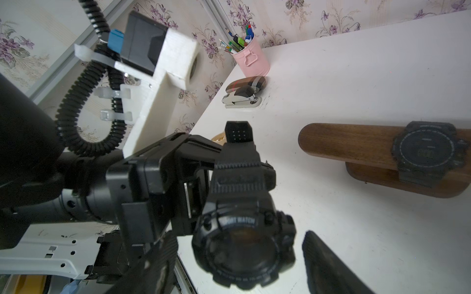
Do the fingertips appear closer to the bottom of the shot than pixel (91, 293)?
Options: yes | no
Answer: no
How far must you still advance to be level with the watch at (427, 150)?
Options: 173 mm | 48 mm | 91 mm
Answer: 91 mm
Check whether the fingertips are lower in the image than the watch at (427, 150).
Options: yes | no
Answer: yes
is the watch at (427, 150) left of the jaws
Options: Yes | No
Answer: No
